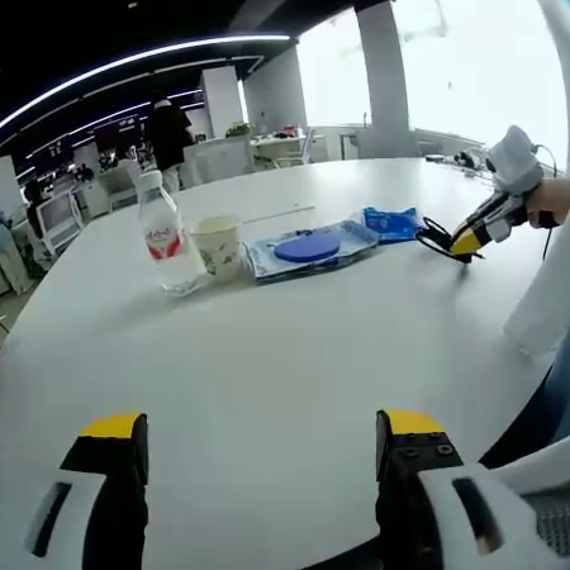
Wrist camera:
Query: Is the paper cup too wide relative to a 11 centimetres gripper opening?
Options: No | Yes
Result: No
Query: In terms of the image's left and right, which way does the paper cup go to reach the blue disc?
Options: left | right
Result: right
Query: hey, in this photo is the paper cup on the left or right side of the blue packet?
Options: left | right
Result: left
